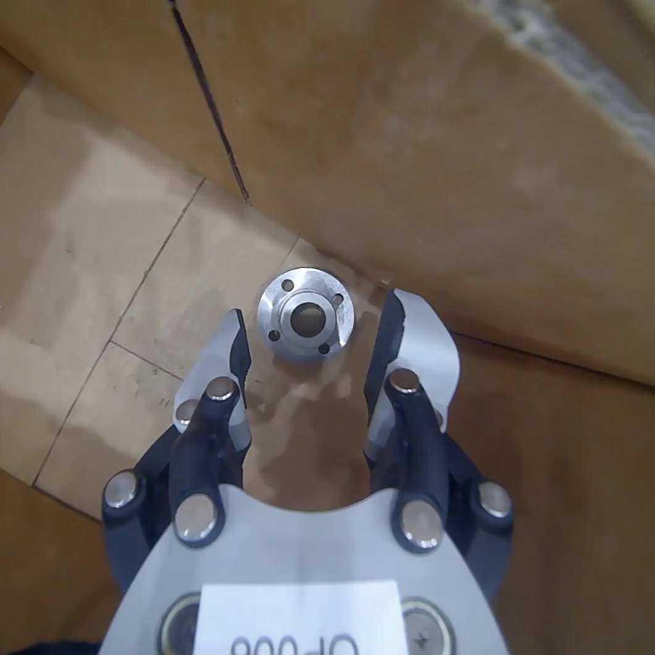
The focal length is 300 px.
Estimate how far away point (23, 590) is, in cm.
12.2
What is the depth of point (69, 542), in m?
0.157
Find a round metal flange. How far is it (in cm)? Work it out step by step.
Pixel: (304, 322)
Opposite edges: (258, 319), (353, 310)
Apparent size = sqrt((353 - 258)^2 + (319 - 310)^2) = 95 px
Actual size: about 5.4 cm
Depth = focal length * actual size / apparent size = 300 * 5.4 / 95 = 17.1 cm
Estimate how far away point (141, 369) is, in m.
0.175
